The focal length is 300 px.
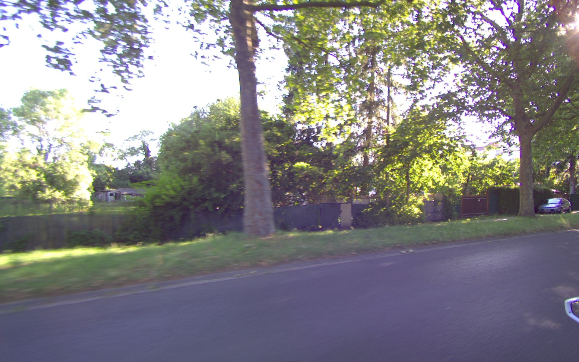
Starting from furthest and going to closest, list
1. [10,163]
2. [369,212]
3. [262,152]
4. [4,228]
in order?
[10,163]
[369,212]
[4,228]
[262,152]

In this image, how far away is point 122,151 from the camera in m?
49.1

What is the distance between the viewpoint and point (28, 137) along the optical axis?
32.9 m

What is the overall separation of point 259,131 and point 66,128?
38.6 metres

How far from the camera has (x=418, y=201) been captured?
64.2 feet

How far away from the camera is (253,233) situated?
7.33 metres

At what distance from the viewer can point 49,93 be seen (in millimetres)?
34009

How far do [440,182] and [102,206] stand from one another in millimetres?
23522

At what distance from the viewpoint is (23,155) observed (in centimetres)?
3089

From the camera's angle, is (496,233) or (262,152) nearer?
(262,152)

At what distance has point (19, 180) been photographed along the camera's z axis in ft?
96.2

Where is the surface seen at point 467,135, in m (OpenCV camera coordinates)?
(11.15, -2.88, 18.78)

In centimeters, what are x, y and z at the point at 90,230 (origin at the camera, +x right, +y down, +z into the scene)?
(-736, 167, 1086)

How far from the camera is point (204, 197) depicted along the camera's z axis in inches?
517

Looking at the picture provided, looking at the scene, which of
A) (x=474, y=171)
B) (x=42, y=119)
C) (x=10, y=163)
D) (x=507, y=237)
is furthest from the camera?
(x=42, y=119)

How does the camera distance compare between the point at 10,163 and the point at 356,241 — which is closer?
the point at 356,241

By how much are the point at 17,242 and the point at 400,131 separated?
49.6ft

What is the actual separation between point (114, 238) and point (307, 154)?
11059 mm

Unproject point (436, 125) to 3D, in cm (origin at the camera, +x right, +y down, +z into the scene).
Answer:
(748, -283, 1532)

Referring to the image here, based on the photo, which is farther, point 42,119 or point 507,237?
point 42,119

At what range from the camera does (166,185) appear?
1138cm

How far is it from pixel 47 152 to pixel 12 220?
32.9 metres

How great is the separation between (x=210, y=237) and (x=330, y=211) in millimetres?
7115
